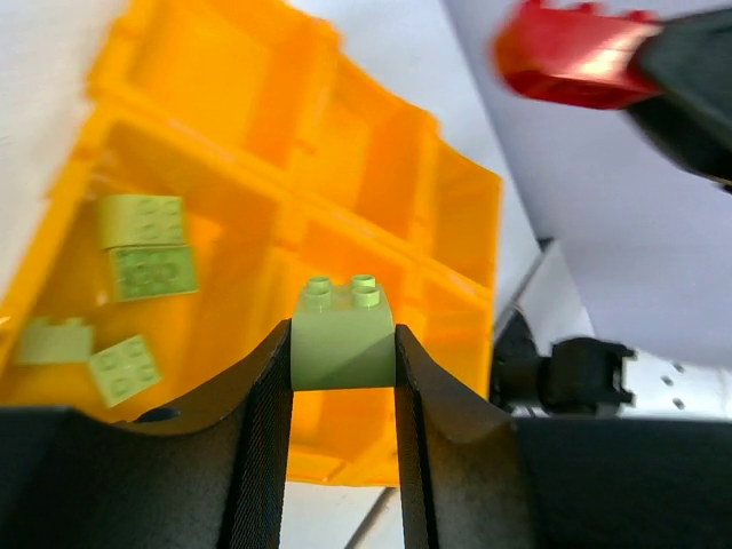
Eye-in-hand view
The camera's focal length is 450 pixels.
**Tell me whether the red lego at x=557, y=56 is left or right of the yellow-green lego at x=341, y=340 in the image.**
right

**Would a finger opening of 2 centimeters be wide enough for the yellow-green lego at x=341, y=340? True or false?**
false

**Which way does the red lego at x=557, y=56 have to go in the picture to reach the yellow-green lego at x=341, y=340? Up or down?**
down

